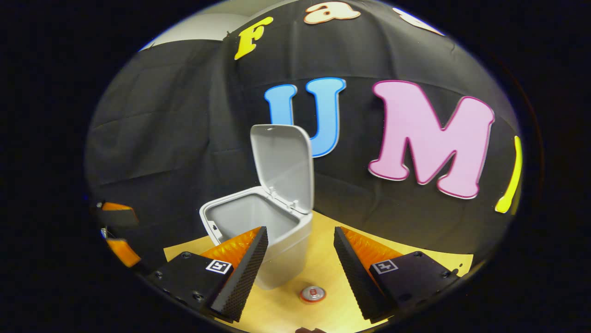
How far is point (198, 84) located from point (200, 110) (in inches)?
6.32

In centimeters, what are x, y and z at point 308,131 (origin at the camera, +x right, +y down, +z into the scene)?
(3.9, -15.5, 49.2)

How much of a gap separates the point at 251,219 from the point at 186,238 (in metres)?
0.720

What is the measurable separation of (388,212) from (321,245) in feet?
0.947

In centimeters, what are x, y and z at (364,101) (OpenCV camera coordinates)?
(18.7, -21.6, 33.5)

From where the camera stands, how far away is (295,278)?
0.362 meters

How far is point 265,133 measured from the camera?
0.307 meters

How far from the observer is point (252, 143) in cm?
35.9

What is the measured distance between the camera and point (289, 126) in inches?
9.70

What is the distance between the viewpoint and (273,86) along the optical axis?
0.499 metres

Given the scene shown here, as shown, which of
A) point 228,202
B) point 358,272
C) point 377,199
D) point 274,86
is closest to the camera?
point 358,272

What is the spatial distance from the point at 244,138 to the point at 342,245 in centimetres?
76.7

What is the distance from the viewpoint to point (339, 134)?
1.417 ft

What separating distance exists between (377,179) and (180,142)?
89.8 cm

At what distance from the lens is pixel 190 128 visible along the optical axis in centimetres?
55.6

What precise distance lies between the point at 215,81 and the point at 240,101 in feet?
0.660

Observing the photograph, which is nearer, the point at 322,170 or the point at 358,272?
the point at 358,272

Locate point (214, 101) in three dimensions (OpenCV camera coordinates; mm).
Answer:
(-434, -406, 600)

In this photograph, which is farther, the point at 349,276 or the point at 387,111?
the point at 387,111

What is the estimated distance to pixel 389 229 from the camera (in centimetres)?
42.7

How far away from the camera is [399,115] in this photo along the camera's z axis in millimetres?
285

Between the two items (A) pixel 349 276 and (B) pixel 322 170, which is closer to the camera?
(A) pixel 349 276

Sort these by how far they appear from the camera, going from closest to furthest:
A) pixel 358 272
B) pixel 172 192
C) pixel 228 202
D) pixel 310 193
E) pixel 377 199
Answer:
pixel 358 272 < pixel 310 193 < pixel 228 202 < pixel 377 199 < pixel 172 192
